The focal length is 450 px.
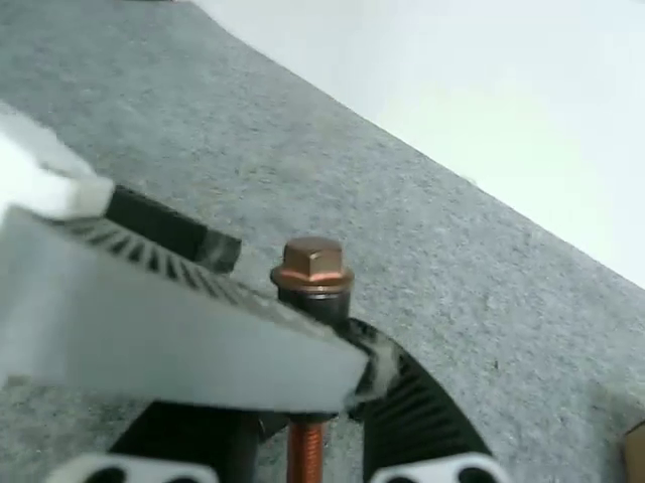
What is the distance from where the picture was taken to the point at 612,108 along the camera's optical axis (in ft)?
1.258

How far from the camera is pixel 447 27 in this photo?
452 mm

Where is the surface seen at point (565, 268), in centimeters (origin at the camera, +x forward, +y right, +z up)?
(40.2, 20.4, -2.3)

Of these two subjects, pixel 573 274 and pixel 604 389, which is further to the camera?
pixel 573 274

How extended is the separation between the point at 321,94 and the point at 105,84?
0.784 ft

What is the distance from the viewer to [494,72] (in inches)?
17.22

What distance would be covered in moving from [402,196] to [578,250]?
0.179m

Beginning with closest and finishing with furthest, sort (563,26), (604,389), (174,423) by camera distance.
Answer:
(174,423), (604,389), (563,26)

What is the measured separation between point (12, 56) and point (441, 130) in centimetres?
42.1

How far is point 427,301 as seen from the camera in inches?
12.40

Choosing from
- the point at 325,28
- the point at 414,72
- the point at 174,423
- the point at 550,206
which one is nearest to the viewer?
the point at 174,423

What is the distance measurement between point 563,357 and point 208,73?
1.457 ft

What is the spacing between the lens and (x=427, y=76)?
1.585ft

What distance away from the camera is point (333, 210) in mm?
368

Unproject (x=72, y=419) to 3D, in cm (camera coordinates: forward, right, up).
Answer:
(19.2, -11.1, -7.5)

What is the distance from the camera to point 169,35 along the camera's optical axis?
1.829 ft

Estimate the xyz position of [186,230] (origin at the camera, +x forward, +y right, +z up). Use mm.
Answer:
(147, -48, 4)

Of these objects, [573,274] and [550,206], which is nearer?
[573,274]

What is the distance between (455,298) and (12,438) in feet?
0.864

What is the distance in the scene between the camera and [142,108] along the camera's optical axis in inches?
16.10

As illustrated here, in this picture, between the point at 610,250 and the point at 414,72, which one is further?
the point at 414,72

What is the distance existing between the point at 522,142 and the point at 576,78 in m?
0.070

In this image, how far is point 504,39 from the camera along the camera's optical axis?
1.386 ft
